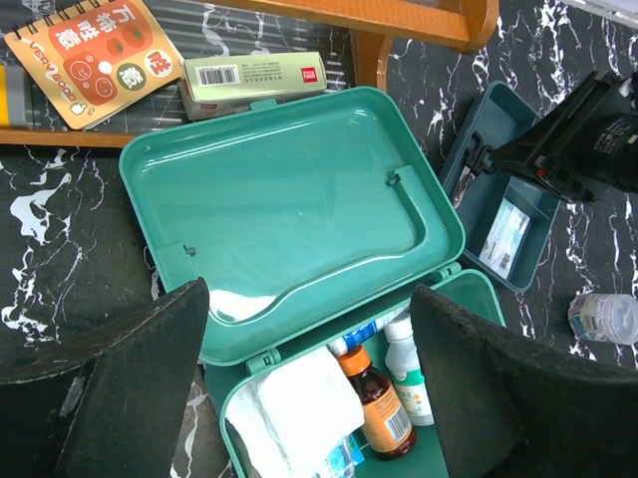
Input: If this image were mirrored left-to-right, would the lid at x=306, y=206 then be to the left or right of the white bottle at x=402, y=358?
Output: Right
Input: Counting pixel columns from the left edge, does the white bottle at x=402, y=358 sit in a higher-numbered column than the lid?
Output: Yes
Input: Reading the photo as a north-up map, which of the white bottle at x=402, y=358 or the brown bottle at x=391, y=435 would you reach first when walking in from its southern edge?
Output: The brown bottle
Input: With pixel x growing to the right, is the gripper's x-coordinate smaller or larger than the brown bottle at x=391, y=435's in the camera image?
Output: Smaller
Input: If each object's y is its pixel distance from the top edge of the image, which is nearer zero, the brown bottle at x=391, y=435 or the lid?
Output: The lid
